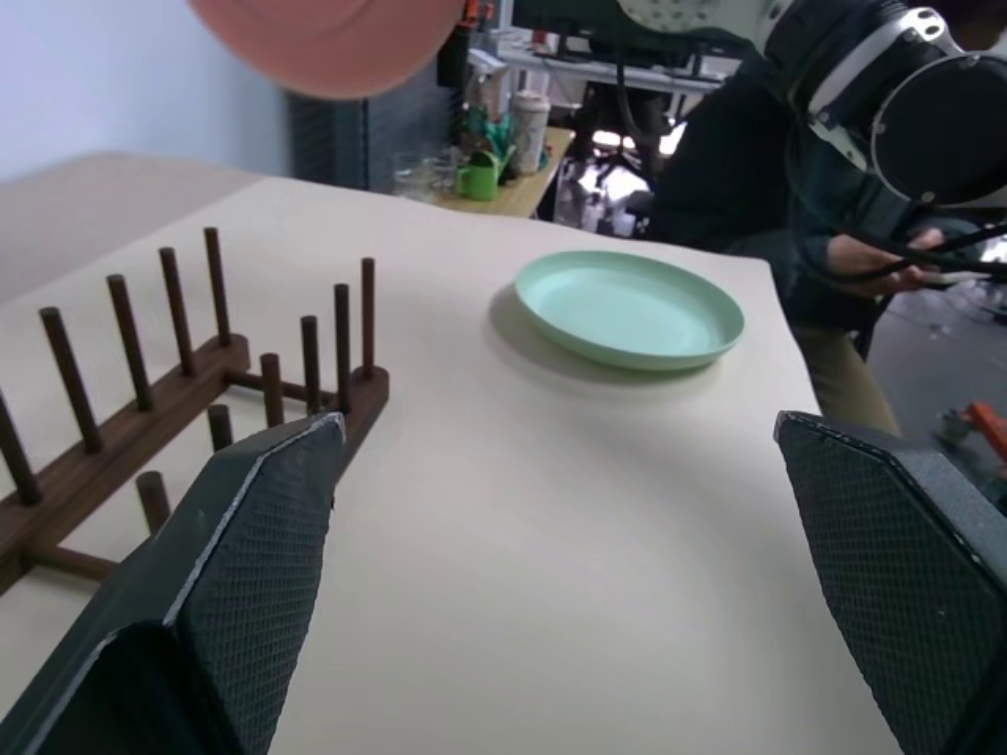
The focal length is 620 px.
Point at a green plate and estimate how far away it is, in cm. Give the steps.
Location: (630, 309)
Opposite edges: (515, 283), (738, 339)
Apparent span = √((738 − 515)² + (339 − 283)²) = 230 px
Physical span ≈ 18.8 cm
Distance = focal length × physical span ÷ apparent span = 620 × 18.8 ÷ 230 = 50.7 cm
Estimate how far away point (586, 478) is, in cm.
35.8
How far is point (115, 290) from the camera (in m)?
0.289
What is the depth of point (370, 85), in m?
0.281
